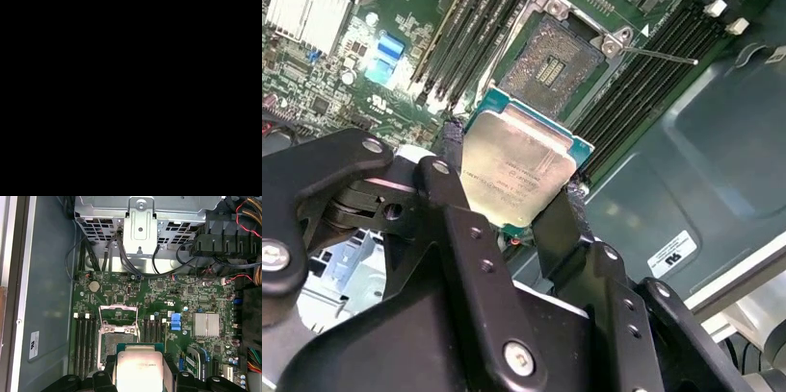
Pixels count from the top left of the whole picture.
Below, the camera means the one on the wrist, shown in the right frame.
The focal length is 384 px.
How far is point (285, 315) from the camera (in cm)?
6.4
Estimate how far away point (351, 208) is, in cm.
10.1
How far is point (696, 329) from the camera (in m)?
0.101
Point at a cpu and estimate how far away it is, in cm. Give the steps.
Pixel: (522, 162)
Opposite edges: (464, 135), (556, 192)
Apparent size = √((556 - 464)² + (192 - 135)²) = 108 px
Actual size ≈ 4.2 cm
Depth = focal length × actual size / apparent size = 384 × 4.2 / 108 = 14.9 cm
